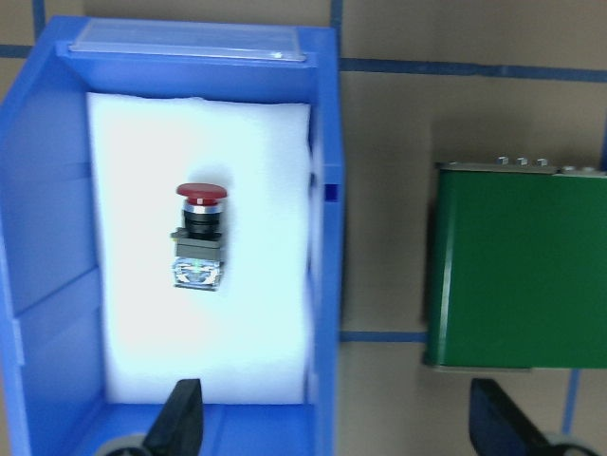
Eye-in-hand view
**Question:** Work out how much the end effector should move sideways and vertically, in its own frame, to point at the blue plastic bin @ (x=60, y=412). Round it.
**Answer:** Go 19 centimetres to the left and 9 centimetres down.

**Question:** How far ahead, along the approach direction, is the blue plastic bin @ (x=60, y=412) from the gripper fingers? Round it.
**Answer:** Something like 15 centimetres.

